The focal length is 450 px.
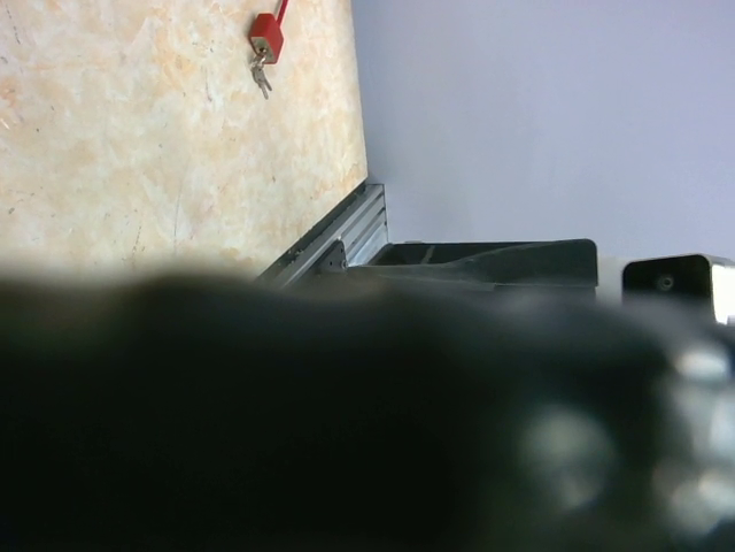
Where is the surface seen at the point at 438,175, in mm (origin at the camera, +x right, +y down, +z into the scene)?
(108, -169, 750)

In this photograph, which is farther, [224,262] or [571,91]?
[571,91]

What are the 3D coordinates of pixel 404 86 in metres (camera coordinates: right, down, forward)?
(0.049, -0.296, 0.698)

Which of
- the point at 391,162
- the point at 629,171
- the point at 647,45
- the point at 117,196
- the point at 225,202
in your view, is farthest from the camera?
the point at 391,162

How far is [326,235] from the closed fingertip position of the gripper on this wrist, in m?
0.48

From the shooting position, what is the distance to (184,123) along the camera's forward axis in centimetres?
35.4

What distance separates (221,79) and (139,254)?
174 mm

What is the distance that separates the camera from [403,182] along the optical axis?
77.4cm

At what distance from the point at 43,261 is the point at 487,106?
60.8 cm

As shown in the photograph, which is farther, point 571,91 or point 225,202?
point 571,91

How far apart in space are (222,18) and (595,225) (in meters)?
0.60

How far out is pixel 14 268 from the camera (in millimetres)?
245

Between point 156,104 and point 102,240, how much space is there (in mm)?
110

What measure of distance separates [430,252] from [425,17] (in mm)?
559

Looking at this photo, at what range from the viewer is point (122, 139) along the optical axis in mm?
302

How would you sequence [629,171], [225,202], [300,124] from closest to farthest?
1. [225,202]
2. [300,124]
3. [629,171]

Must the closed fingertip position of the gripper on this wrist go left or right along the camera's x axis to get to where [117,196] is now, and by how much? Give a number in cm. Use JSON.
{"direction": "left", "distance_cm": 17.5}

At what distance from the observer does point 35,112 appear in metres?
0.25

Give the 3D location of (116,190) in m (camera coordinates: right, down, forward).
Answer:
(-0.174, -0.058, 0.301)

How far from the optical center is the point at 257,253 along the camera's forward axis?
0.47 meters

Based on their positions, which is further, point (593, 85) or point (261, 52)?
point (593, 85)

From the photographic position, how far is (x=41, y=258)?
0.26 metres

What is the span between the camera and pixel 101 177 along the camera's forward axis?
0.29m

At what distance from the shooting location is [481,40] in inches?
25.11

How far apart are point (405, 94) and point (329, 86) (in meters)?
0.16

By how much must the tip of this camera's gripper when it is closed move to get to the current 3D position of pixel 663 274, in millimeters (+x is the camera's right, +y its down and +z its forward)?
(135, -20, 59)
